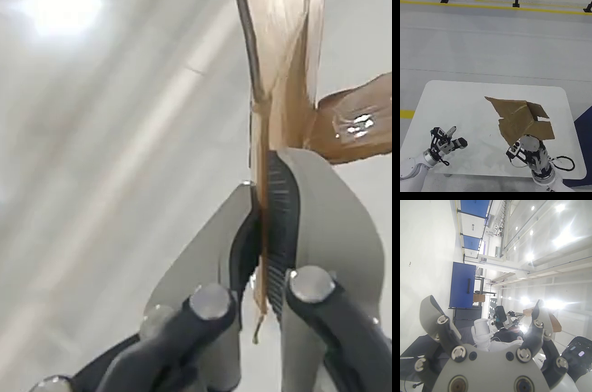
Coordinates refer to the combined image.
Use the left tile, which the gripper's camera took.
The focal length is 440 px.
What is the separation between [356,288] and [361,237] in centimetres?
1.1

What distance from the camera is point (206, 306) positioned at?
86 mm

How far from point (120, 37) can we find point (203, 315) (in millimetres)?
3747

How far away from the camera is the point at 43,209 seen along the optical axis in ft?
13.682

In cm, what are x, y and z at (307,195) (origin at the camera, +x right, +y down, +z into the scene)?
(2.6, -0.1, 10.0)

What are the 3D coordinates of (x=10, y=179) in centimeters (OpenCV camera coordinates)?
(-164.8, -17.9, 405.2)

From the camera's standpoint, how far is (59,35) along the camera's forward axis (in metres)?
3.596

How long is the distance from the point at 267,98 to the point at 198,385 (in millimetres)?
73

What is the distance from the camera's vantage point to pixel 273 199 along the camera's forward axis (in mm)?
112

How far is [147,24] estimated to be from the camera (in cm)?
350.2

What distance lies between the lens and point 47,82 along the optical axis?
373.4 cm

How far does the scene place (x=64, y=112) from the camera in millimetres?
3820

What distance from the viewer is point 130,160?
3.392 meters

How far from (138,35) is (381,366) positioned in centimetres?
376.4

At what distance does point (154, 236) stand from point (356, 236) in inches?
152.04

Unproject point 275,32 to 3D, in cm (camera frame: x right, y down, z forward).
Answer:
(2.2, -4.6, 11.7)

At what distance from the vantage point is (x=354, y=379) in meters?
0.070
